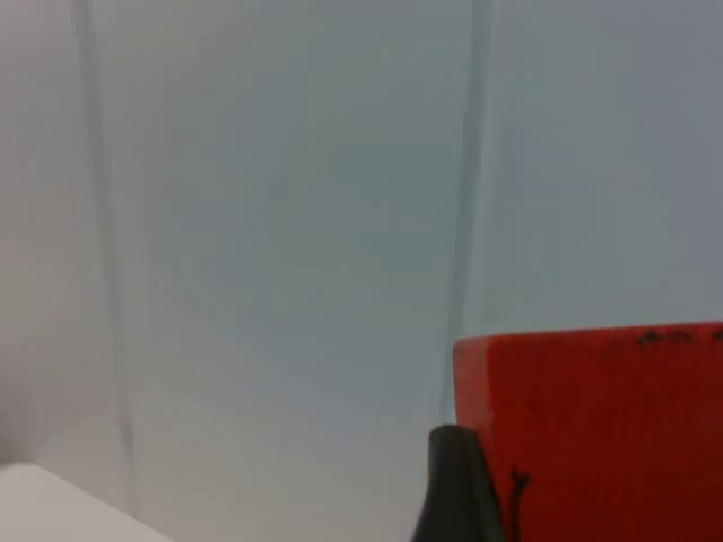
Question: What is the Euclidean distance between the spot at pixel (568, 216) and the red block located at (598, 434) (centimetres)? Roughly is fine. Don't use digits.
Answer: Forty-one centimetres

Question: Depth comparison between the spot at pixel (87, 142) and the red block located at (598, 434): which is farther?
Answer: The spot at pixel (87, 142)

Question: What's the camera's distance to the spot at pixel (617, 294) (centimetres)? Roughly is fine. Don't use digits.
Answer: Forty-nine centimetres

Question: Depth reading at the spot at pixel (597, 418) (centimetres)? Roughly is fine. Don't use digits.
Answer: Ten centimetres

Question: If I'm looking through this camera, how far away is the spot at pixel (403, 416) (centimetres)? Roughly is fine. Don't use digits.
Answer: Sixty-two centimetres

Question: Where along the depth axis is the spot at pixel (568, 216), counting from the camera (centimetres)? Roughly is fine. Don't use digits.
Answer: Forty-nine centimetres

